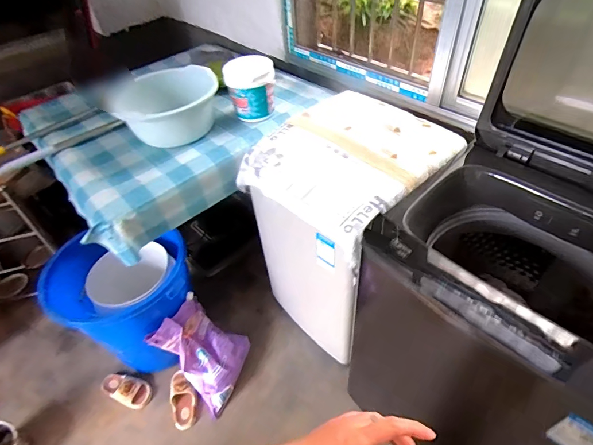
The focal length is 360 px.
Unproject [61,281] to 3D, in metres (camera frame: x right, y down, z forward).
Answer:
(-0.820, 0.204, 1.252)

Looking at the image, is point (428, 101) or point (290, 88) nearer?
point (428, 101)

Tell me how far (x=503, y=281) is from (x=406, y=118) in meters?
0.588

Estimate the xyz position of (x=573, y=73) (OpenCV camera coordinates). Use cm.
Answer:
(76.3, -40.9, 98.0)

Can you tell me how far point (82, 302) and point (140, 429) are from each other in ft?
1.756

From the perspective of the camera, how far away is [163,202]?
1.077m

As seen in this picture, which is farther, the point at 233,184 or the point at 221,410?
the point at 221,410

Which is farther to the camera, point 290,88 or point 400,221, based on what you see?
point 290,88

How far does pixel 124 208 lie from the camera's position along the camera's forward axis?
39.55 inches

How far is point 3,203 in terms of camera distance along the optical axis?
143.8cm

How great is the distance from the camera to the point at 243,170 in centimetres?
113.8

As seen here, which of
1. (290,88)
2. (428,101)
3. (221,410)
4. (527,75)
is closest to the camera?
(527,75)

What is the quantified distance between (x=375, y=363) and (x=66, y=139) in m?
1.354

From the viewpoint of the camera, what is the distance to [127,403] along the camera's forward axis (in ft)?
4.604

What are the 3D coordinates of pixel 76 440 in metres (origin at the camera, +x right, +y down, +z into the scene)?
(-0.818, 0.810, 1.335)

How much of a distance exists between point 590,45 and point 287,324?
1393 mm

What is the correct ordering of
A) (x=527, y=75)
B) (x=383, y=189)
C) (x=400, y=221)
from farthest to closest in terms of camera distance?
(x=527, y=75) > (x=383, y=189) > (x=400, y=221)

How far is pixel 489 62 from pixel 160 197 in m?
1.050

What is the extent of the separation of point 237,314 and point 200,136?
33.90 inches

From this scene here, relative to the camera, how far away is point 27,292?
5.399ft

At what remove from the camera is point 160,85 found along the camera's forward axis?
1.296 m

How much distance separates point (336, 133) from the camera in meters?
1.099

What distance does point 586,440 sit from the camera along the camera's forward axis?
0.546 m
